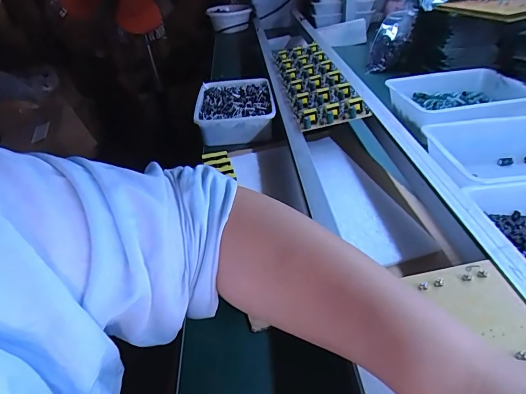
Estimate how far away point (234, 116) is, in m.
0.69
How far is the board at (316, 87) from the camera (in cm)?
71.6
